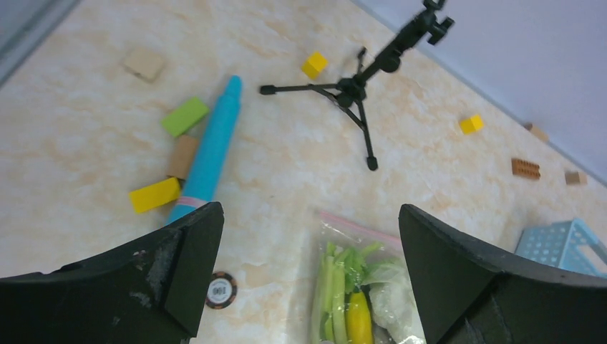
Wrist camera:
1. What lateral correction lines the TCP up with the blue tube @ x=197, y=193?
left by 119mm
2. Can you tell how far the blue tube @ x=197, y=193 is from the camera?
about 329mm
